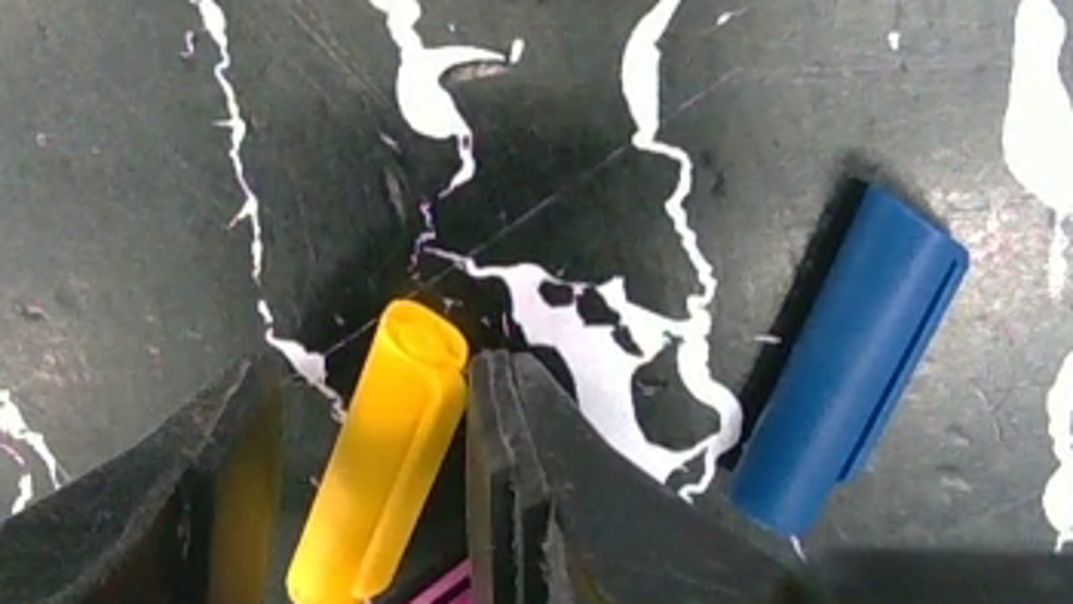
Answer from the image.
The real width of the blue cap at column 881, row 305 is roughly 14mm.
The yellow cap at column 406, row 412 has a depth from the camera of 144mm.
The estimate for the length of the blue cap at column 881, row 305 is 40mm.
